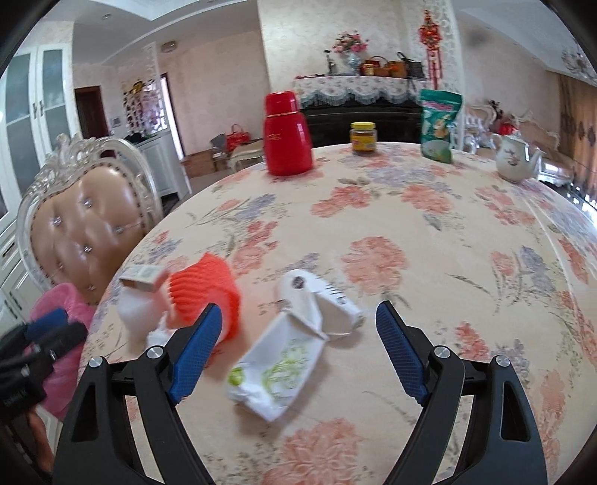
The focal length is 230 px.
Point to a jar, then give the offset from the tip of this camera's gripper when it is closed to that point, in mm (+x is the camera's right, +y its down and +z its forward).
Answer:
(363, 137), offset (204, -390, 540)

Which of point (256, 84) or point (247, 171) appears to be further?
point (256, 84)

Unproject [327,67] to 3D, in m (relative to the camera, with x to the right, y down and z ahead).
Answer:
(0.306, -2.026, 2.016)

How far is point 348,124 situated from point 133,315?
7.658 feet

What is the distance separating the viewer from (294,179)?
58.2 cm

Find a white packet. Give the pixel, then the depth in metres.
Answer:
[317,302], 0.198 metres

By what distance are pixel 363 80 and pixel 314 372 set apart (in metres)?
2.568

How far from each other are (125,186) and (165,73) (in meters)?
4.149

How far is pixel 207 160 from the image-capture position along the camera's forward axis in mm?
3568

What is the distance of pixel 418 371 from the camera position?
6.5cm

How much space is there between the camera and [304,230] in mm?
380

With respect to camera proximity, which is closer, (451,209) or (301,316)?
(301,316)

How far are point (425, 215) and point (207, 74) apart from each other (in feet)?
13.777

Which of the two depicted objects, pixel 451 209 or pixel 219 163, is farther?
pixel 219 163

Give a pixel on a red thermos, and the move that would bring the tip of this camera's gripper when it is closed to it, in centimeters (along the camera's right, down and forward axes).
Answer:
[286,138], offset (-3.8, -32.0, 42.9)

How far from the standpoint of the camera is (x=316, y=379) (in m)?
0.180

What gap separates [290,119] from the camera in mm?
541

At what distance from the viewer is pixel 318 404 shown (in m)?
0.160

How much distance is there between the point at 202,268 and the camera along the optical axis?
219mm

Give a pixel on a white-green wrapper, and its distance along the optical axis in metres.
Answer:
(280, 369), 0.155 metres

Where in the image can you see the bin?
[69,300]

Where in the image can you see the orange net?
(205, 291)

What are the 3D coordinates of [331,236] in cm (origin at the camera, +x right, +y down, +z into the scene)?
(5.0, -1.6, 35.6)
